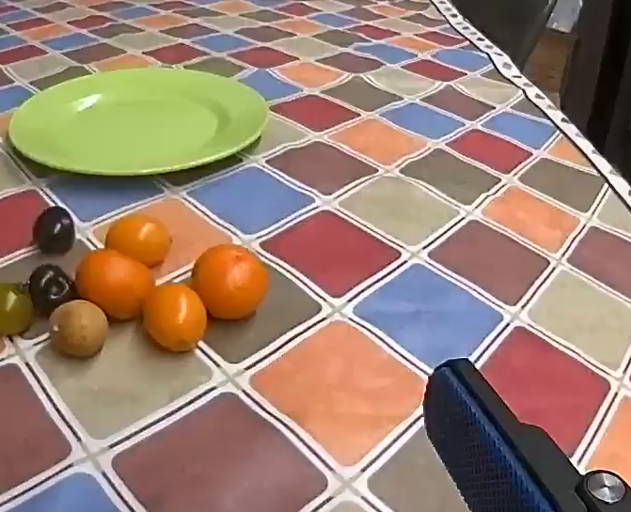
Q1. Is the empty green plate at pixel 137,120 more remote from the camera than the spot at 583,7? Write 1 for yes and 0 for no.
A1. 0

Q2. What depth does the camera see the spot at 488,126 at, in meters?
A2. 0.551 meters

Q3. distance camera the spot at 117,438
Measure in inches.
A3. 9.2 inches

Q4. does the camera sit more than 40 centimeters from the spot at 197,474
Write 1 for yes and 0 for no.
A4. 0

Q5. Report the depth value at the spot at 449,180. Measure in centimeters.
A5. 45.2 centimeters

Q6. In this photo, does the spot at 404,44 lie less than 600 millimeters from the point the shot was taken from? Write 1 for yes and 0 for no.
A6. 0

